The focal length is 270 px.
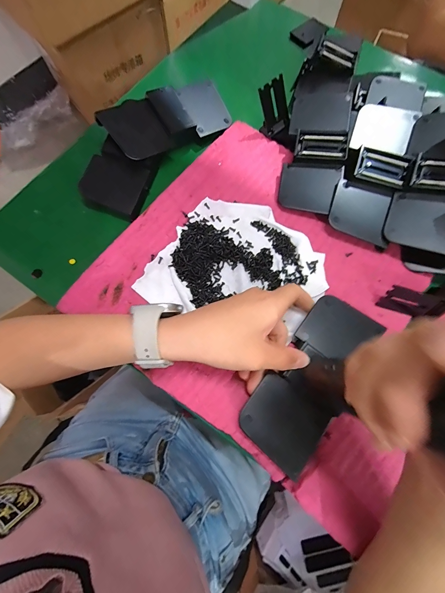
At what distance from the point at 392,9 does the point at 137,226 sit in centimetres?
137.7

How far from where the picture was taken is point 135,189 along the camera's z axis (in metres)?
0.33

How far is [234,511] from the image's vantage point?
0.42 metres

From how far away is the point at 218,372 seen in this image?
27.9 cm

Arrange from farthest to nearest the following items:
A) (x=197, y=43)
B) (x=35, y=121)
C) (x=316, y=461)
(x=35, y=121) → (x=197, y=43) → (x=316, y=461)

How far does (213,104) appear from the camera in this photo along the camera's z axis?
1.199 feet

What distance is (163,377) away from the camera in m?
0.28

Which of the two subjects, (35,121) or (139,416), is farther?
(35,121)

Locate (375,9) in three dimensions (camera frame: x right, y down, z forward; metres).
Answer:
(0.560, -1.055, 1.008)

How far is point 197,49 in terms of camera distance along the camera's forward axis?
0.42 meters

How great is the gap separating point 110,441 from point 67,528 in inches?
7.09

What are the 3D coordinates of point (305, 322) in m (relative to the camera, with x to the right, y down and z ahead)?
(0.083, 0.026, 0.274)

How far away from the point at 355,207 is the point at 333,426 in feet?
0.77

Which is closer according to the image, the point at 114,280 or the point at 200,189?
the point at 114,280

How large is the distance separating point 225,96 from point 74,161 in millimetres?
247

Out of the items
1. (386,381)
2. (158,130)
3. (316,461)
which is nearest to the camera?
(386,381)

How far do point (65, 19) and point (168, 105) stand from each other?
3.537ft

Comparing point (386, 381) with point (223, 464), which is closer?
point (386, 381)

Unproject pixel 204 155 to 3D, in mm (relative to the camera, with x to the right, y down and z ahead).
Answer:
(-24, -183, 357)

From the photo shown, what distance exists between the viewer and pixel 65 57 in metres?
1.09

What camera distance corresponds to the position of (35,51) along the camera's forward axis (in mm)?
1242

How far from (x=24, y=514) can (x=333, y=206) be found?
0.40 meters

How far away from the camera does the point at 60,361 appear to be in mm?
246
